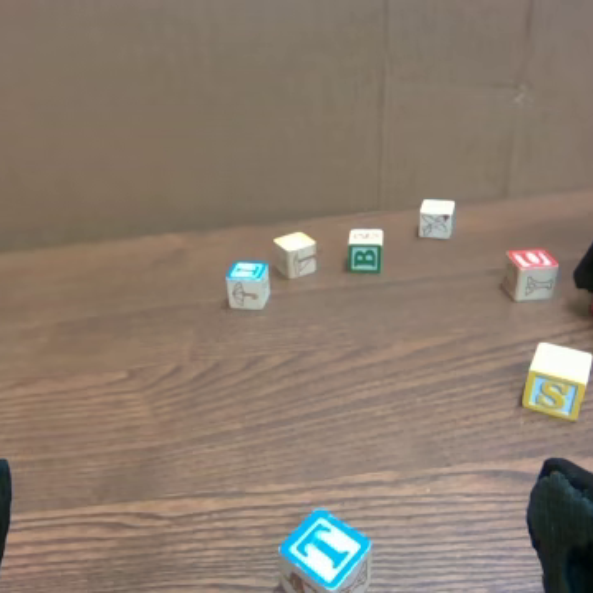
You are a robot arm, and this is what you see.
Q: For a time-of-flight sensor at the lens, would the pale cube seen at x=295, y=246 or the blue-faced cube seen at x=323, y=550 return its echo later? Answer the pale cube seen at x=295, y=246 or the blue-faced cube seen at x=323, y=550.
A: the pale cube
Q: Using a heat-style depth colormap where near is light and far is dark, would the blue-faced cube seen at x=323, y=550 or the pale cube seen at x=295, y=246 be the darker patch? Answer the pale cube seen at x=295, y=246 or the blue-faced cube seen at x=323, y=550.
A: the pale cube
